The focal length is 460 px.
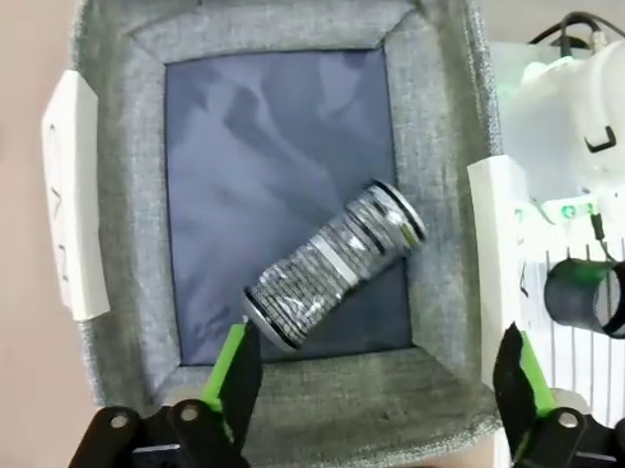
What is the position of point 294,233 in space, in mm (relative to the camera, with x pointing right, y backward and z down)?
(-12, -295, 0)

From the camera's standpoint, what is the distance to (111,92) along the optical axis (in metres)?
0.25

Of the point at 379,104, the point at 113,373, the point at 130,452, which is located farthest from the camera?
the point at 379,104

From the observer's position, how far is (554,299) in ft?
1.43

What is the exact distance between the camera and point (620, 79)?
0.26m

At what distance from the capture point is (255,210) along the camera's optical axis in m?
0.29

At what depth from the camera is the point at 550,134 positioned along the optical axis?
14.28 inches

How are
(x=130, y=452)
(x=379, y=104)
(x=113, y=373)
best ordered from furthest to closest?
(x=379, y=104), (x=113, y=373), (x=130, y=452)

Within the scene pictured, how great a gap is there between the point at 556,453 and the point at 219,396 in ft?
0.26

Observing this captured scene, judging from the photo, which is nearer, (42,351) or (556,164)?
(42,351)

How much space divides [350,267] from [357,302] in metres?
0.04

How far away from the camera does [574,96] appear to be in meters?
0.32

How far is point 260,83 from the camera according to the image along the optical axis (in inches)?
11.69

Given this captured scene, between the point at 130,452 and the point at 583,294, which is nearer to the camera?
the point at 130,452

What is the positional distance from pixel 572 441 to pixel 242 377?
8.7cm

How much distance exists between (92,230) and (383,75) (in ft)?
0.70

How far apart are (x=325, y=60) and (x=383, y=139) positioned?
0.225 ft

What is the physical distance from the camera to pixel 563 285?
0.42m

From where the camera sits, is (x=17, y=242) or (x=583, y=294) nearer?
(x=17, y=242)

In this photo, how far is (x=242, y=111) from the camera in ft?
0.97

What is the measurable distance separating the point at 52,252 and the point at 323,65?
224 mm

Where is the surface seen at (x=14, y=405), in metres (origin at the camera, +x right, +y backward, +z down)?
(-0.208, -0.256, 0.115)

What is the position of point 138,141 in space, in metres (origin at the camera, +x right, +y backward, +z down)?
(-0.110, -0.273, -0.058)
